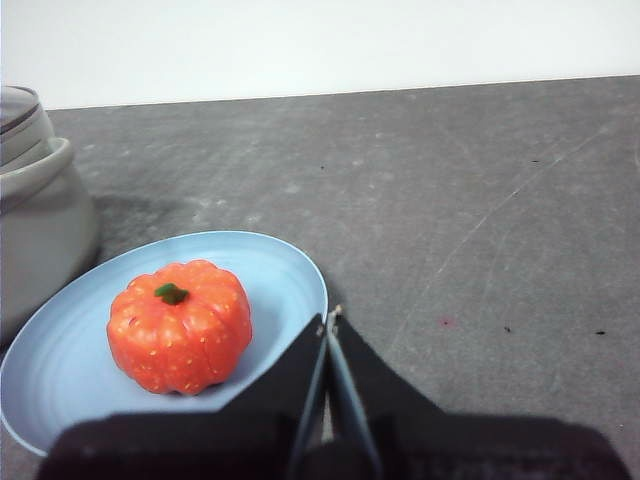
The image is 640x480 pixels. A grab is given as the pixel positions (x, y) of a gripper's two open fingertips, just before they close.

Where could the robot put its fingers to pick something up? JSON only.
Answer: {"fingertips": [[104, 360], [254, 296]]}

